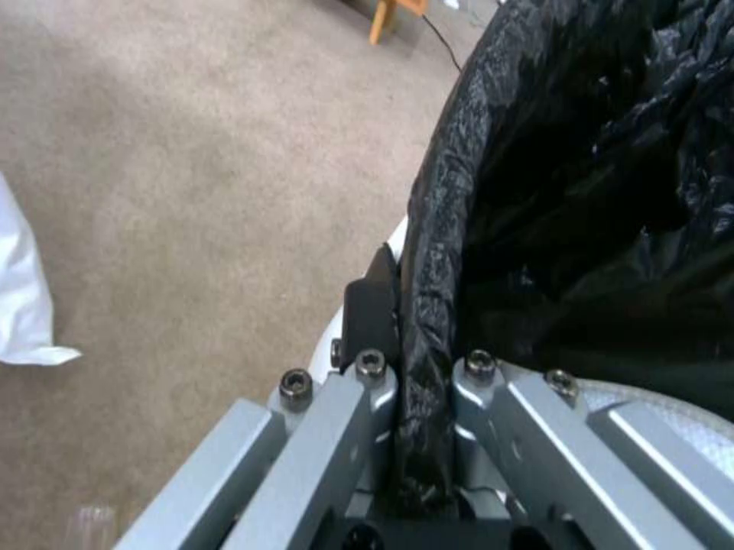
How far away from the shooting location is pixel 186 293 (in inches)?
23.78

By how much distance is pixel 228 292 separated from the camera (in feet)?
2.073

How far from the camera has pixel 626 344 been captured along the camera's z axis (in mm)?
179

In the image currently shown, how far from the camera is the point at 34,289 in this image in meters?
0.445

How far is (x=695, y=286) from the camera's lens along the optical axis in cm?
17.1

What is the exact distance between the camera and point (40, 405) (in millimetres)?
460

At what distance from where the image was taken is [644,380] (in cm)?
17.3

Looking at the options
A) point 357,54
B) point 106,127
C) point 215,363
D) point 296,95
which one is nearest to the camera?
point 215,363

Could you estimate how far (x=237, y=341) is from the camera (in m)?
0.591

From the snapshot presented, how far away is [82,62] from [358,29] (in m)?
0.913

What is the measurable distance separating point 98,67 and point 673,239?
1.024 meters

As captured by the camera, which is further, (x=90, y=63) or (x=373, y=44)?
(x=373, y=44)

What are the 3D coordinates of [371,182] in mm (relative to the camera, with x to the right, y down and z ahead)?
(14, -171, 930)

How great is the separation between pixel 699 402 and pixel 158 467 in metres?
0.528

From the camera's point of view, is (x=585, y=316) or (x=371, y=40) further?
(x=371, y=40)

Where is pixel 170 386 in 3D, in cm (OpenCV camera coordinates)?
(-27.4, 11.9, 52.1)

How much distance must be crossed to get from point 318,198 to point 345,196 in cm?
7.0

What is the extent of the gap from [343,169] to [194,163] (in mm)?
337

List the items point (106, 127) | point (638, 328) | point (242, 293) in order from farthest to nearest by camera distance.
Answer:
point (106, 127) > point (242, 293) > point (638, 328)

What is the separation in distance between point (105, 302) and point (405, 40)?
4.374 ft

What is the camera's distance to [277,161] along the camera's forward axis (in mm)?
851

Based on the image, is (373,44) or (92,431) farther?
(373,44)

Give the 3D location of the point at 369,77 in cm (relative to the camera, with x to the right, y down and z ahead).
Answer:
(1.3, -48.6, 123.2)
